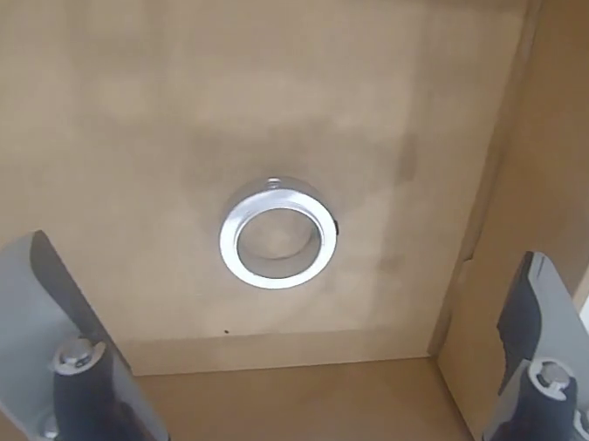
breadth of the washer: 4.9 cm
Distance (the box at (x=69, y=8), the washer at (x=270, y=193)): 9.3 cm
